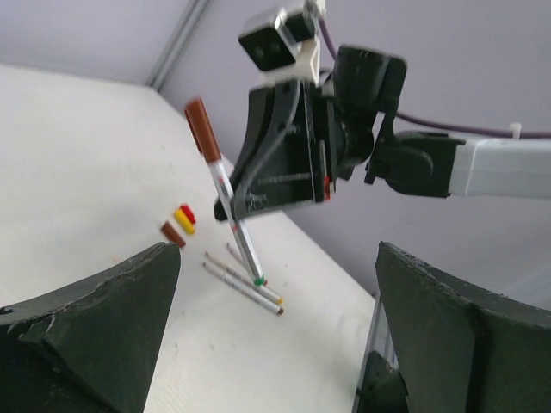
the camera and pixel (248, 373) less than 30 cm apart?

Nope

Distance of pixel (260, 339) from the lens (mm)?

Approx. 420 mm

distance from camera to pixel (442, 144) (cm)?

Approx. 31.0 cm

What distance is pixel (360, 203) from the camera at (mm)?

Approx. 715 mm

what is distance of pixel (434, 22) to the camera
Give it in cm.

Approx. 59.7 cm

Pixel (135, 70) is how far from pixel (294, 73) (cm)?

Approx. 60.1 cm

